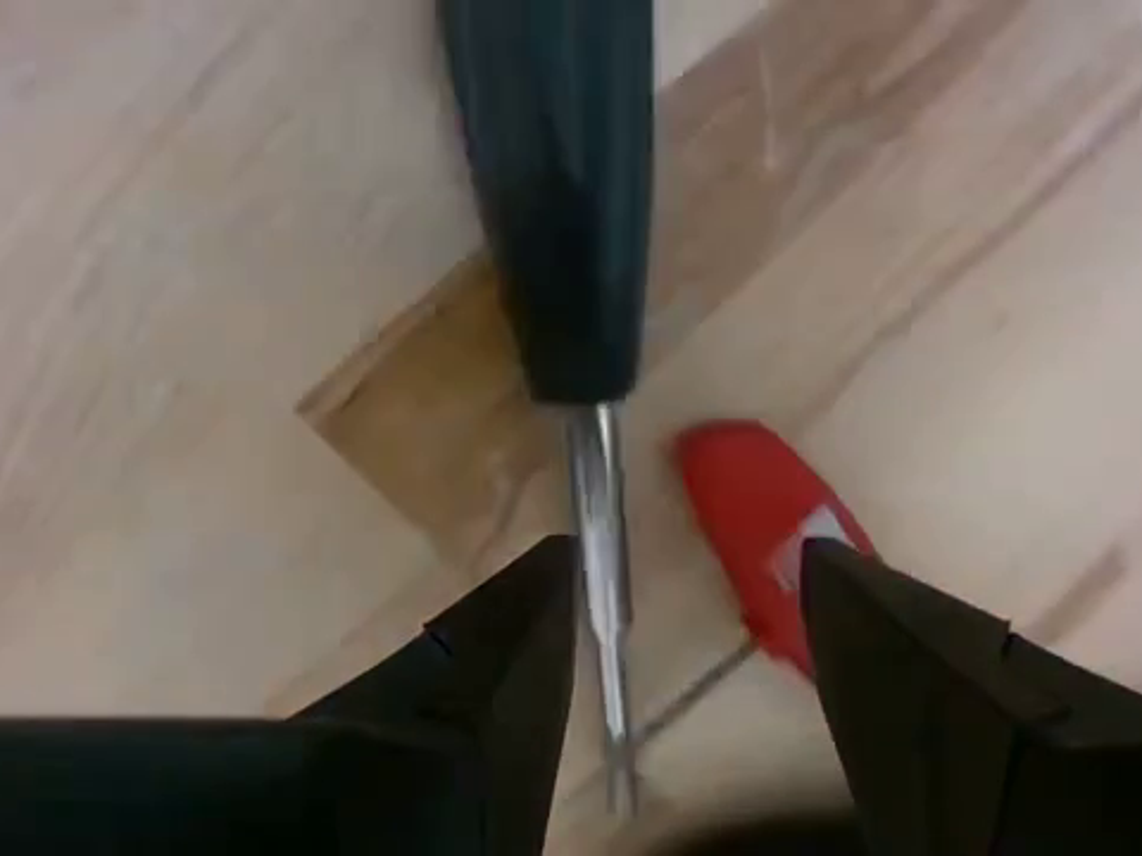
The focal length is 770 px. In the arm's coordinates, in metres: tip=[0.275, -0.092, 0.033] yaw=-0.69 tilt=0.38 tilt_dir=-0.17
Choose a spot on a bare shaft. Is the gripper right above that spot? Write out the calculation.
Bare shaft: at (600, 536)
Going straight down, the gripper lands at: (617, 520)
Offset right in the picture ~ -0.002 m
Offset up in the picture ~ -0.003 m
Picture right, in the arm's axes = (cos(yaw), sin(yaw)) = (cos(-0.69), sin(-0.69)) = (0.771, -0.637)
Picture up, in the arm's axes = (-sin(yaw), cos(yaw)) = (0.637, 0.771)
Move = offset right * picture right + offset up * picture up = -0.002 * (0.771, -0.637) + (-0.003) * (0.637, 0.771) = (-0.003, -0.001) m
Goal = tip + move = (0.275, -0.092) + (-0.003, -0.001) = (0.272, -0.093) m
Distance to move = sqrt((-0.003)**2 + (-0.001)**2) = 0.003 m
Lined up (within 0.02 m)? 0.003 < 0.02, so yes
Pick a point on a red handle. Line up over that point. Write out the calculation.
Red handle: at (762, 510)
Going straight down, the gripper lands at: (617, 520)
Offset right in the picture ~ 0.022 m
Offset up in the picture ~ 0.003 m
Picture right, in the arm's axes = (cos(yaw), sin(yaw)) = (cos(-0.69), sin(-0.69)) = (0.771, -0.637)
Picture up, in the arm's axes = (-sin(yaw), cos(yaw)) = (0.637, 0.771)
Move = offset right * picture right + offset up * picture up = 0.022 * (0.771, -0.637) + 0.003 * (0.637, 0.771) = (0.019, -0.012) m
Goal = tip + move = (0.275, -0.092) + (0.019, -0.012) = (0.294, -0.104) m
Distance to move = sqrt(0.019**2 + (-0.012)**2) = 0.022 m
Lined up to begin with (within 0.02 m)? 0.022 >= 0.02, so no
